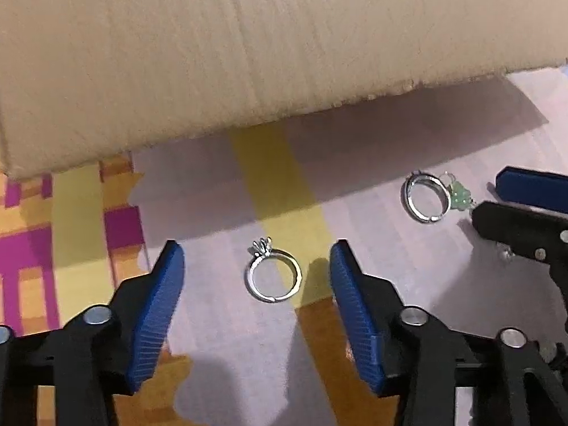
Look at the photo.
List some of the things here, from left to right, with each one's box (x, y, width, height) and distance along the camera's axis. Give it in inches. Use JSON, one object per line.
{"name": "silver ring", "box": [245, 237, 58, 67], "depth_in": 5.3}
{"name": "silver ring", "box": [401, 172, 50, 52], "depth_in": 6.0}
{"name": "green charm", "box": [440, 173, 35, 38], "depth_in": 5.8}

